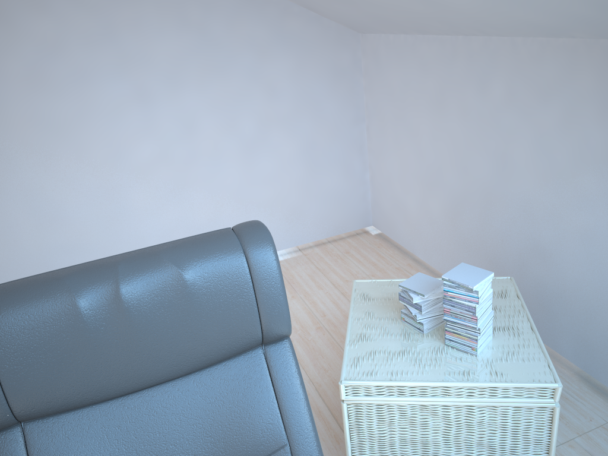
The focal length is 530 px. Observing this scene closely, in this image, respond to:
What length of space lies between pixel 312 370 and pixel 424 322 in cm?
88

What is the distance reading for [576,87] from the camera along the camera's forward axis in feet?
6.92

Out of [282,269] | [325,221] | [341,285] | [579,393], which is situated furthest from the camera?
[325,221]

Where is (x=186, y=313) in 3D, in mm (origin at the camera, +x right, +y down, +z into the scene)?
(-272, 199, 1222)

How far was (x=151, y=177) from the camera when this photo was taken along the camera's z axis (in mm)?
3465

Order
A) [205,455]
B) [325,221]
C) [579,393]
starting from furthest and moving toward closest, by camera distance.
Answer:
[325,221]
[579,393]
[205,455]

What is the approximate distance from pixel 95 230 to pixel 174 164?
66cm

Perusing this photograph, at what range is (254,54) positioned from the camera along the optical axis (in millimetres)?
3444

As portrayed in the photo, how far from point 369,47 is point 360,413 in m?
2.54

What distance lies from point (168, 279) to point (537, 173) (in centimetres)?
188

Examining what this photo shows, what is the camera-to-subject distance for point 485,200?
2.82 meters

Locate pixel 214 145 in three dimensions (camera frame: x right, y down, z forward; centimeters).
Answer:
(-60, -55, 355)

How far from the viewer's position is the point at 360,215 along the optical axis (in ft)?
13.7

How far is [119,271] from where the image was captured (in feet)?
3.91

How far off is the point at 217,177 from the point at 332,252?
40.7 inches

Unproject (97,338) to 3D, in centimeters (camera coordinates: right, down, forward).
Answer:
(-46, 24, 116)

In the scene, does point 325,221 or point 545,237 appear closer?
point 545,237

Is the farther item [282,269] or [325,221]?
[325,221]

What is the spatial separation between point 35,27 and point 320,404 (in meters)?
2.56

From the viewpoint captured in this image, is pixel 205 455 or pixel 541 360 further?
pixel 541 360

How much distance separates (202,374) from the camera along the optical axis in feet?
4.21

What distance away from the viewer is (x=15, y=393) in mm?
1109

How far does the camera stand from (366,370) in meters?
1.91
